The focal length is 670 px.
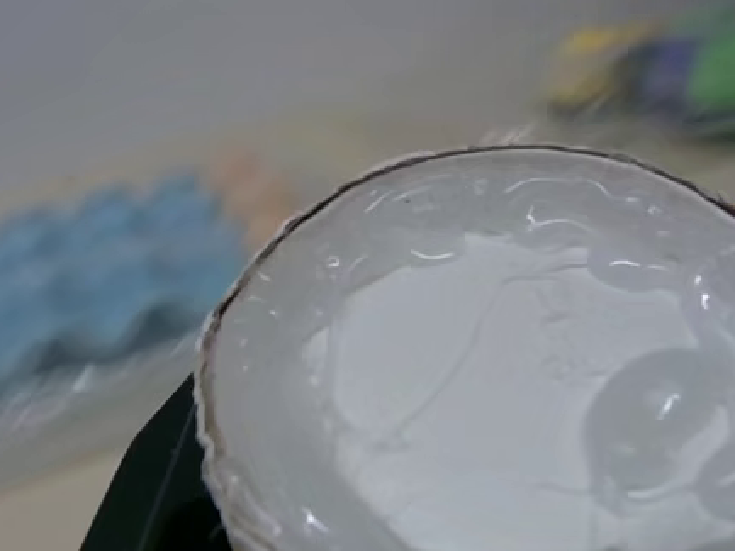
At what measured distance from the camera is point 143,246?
0.377 meters

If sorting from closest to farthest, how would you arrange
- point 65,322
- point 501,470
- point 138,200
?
point 501,470, point 65,322, point 138,200

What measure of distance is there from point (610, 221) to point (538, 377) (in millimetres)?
20

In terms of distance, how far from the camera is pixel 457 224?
74 mm

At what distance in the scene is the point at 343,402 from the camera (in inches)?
2.55

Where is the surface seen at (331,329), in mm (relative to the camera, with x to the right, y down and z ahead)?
(-4, 5, 69)

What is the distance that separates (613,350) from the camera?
6.5 cm

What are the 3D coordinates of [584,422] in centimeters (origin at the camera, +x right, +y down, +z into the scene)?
(2.0, 1.4, 6.2)

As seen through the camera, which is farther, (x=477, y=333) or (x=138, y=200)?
(x=138, y=200)

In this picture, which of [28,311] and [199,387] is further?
[28,311]

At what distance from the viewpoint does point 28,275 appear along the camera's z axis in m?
0.360

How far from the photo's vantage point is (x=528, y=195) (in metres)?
0.075

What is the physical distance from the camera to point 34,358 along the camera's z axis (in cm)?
29.8

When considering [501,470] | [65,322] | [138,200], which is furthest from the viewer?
[138,200]

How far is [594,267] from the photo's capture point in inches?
2.75

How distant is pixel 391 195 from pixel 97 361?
0.264 metres

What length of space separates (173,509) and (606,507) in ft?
0.129

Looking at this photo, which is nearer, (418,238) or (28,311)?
(418,238)

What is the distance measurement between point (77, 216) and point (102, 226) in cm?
2.5

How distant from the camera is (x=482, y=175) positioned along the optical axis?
75 mm

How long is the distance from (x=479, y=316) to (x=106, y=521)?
0.040 meters

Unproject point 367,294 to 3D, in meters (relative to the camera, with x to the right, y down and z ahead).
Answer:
(0.000, 0.002, 0.071)
